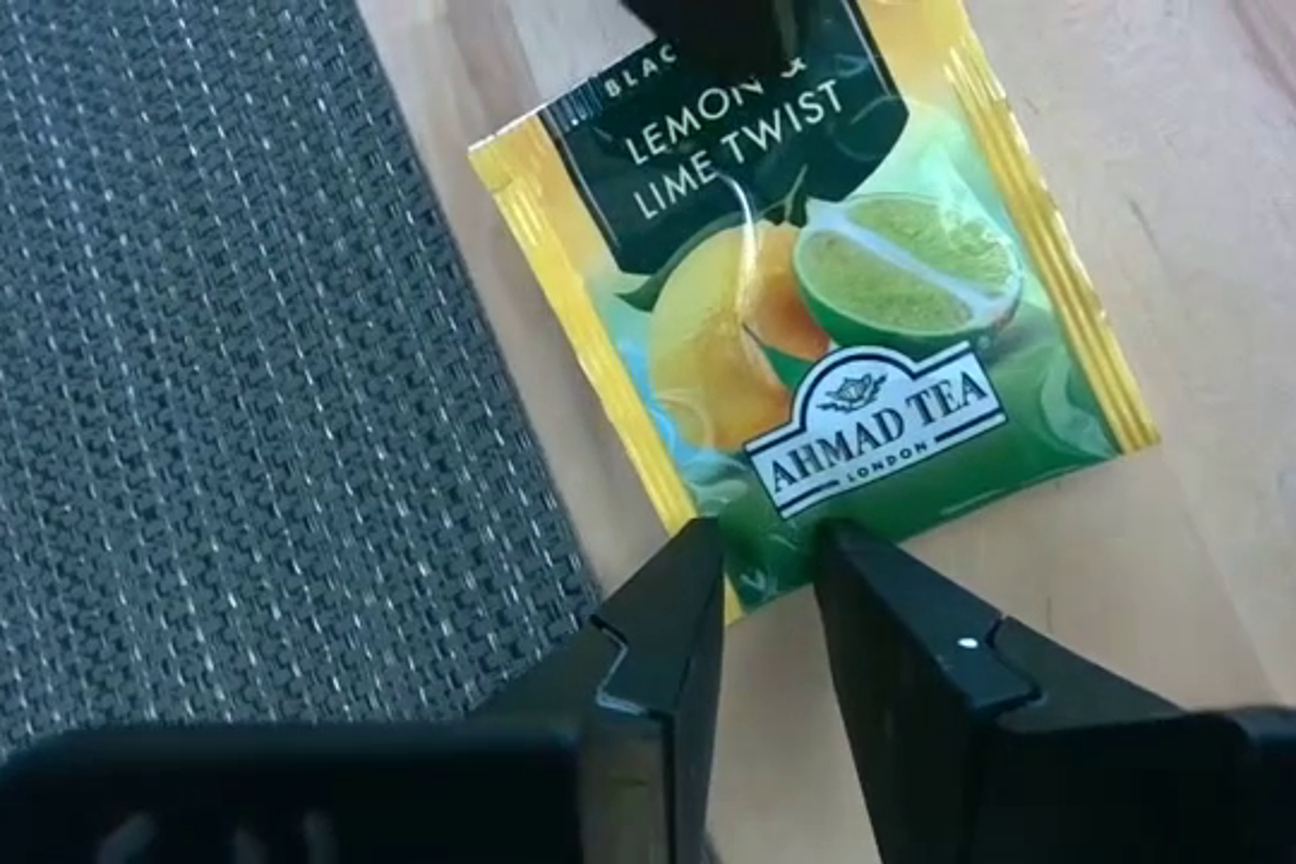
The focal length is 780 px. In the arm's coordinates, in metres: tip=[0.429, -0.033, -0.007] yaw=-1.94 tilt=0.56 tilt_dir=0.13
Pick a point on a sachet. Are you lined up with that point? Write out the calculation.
Sachet: at (817, 303)
Going straight down, the gripper lands at: (789, 563)
Offset right in the image ≈ 0.007 m
Offset up in the image ≈ 0.033 m
Image right, in the arm's axes = (cos(yaw), sin(yaw)) = (cos(-1.94), sin(-1.94)) = (-0.361, -0.933)
Image up, in the arm's axes = (-sin(yaw), cos(yaw)) = (0.933, -0.361)
Move = offset right × image right + offset up × image up = 0.007 × (-0.361, -0.933) + 0.033 × (0.933, -0.361) = (0.028, -0.018) m
Goal = tip + move = (0.429, -0.033) + (0.028, -0.018) = (0.457, -0.051) m
Length of the move = √(0.028² + (-0.018)²) = 0.033 m
Lined up (within 0.02 m)? 0.033 ≥ 0.02, so no
